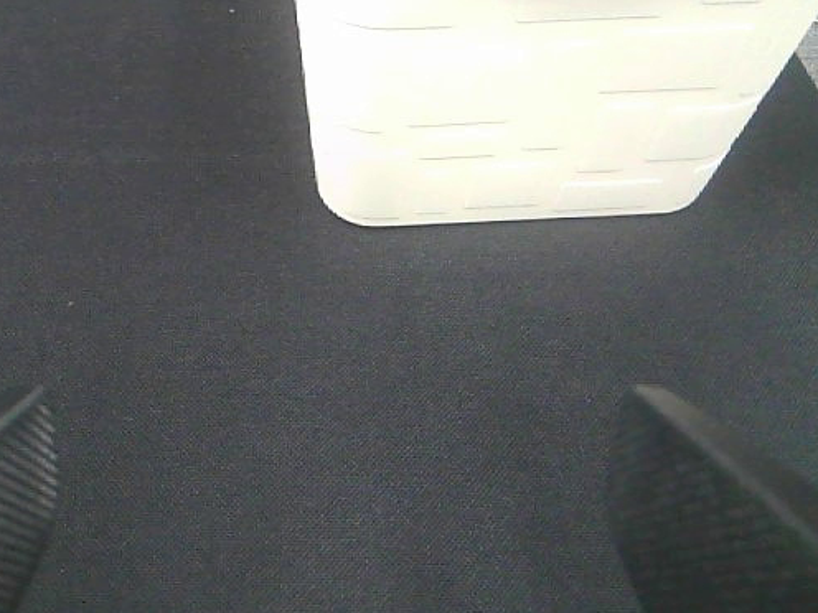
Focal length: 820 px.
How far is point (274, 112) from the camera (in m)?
0.503
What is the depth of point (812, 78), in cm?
52.1
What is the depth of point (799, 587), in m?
0.079
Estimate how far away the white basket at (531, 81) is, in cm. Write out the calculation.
Real size ≈ 20.9 cm
Edge pixels: (300, 46), (795, 46)
Apparent size = 795 − 300 = 495 px
Depth = focal length × real size ÷ apparent size = 820 × 20.9 ÷ 495 = 34.6 cm
